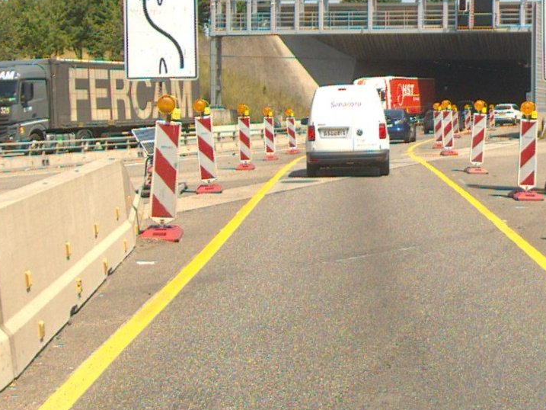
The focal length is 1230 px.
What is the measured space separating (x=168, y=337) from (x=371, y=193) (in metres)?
12.8

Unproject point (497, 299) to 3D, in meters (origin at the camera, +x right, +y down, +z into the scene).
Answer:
(1.84, 0.74, 10.05)

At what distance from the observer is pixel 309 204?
19.0 meters

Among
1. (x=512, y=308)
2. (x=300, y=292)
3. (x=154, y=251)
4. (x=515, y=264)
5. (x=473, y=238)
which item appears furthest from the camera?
(x=473, y=238)

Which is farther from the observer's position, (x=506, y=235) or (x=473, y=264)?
(x=506, y=235)

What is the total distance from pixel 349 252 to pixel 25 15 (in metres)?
70.6

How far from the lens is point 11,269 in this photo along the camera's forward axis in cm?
721

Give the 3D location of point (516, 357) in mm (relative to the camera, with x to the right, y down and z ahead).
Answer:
(1521, 906, 7664)

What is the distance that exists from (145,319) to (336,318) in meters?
1.38

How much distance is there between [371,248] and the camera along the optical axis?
44.2ft

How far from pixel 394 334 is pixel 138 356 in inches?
69.1

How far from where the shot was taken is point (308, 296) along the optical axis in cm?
1009

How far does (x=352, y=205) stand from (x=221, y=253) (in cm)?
594

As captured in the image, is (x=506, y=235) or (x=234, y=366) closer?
(x=234, y=366)

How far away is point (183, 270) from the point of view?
11.7 metres

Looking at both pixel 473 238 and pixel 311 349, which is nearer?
pixel 311 349

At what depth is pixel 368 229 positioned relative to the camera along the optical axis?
1539 centimetres

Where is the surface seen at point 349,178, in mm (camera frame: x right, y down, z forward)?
(1548, -507, 24992)

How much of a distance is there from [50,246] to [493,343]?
301cm

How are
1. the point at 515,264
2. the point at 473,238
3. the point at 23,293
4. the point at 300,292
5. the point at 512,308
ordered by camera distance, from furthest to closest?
the point at 473,238 > the point at 515,264 > the point at 300,292 > the point at 512,308 > the point at 23,293

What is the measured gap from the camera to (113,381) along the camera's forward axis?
281 inches

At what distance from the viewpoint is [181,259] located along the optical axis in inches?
491

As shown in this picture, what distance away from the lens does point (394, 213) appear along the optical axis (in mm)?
17489
